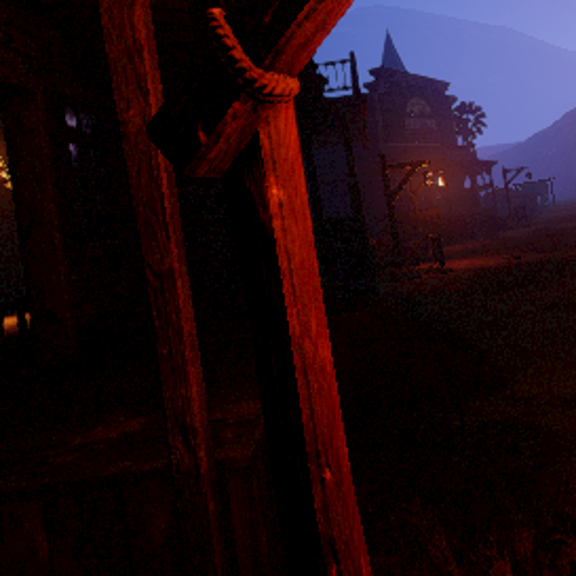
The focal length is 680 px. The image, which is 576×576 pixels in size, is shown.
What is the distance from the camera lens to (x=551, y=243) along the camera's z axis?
20.6 metres

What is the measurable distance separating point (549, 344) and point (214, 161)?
7364 millimetres

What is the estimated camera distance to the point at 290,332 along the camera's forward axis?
1391 millimetres

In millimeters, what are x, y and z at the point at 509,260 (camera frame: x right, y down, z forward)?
(5945, -799, 17497)

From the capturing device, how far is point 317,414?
1425mm

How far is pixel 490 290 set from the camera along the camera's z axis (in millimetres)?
12933

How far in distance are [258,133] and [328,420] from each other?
2.02ft

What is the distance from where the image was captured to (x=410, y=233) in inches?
1052

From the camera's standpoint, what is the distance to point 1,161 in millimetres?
13005

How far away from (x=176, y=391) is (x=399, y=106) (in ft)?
111

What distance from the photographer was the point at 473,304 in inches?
457

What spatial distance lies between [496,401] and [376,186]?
27.8m

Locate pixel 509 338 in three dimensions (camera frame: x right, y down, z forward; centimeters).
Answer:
(287, 60, 856)

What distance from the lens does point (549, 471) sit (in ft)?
14.9

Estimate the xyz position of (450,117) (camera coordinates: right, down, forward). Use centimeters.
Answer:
(1015, -1071, 3992)

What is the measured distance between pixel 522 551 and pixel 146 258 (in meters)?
1.98

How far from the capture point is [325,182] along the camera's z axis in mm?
32431
